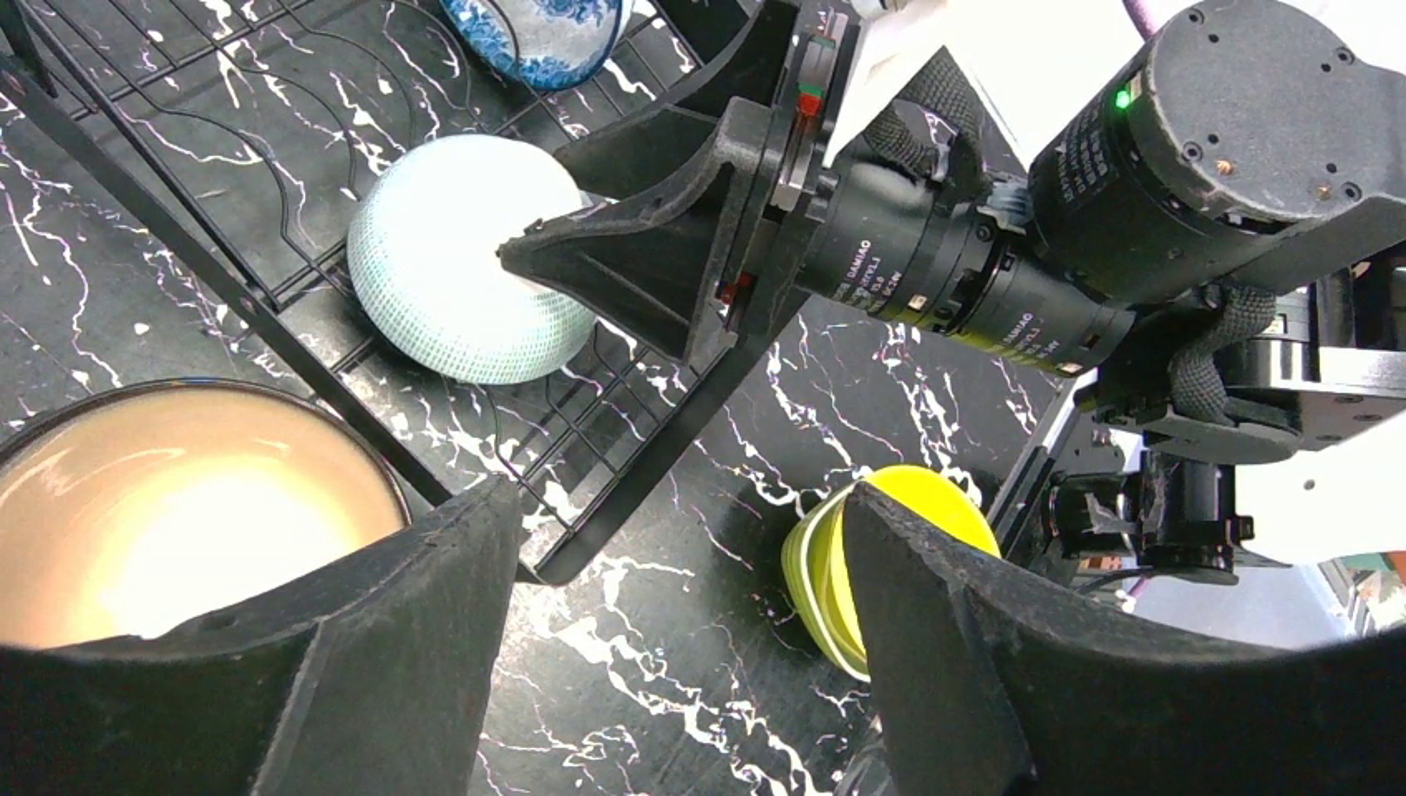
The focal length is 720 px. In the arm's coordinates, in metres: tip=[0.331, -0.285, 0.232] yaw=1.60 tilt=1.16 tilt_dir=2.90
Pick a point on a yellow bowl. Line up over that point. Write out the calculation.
Yellow bowl: at (813, 554)
Spot straight below the gripper: (445, 524)
Gap right in the picture: about 0.175 m
Gap up in the picture: about -0.013 m
Picture right, in the arm's axes = (cos(yaw), sin(yaw)) = (cos(1.60), sin(1.60)) = (-0.029, 1.000)
Picture up, in the arm's axes = (-sin(yaw), cos(yaw)) = (-1.000, -0.029)
Move = gap right * picture right + gap up * picture up = 0.175 * (-0.029, 1.000) + (-0.013) * (-1.000, -0.029) = (0.008, 0.175) m
Target = tip + move = (0.331, -0.285) + (0.008, 0.175) = (0.339, -0.110) m
Length of the move = sqrt(0.008^2 + 0.175^2) = 0.175 m
Lined up already (within 0.02 m)? 0.175 >= 0.02, so no
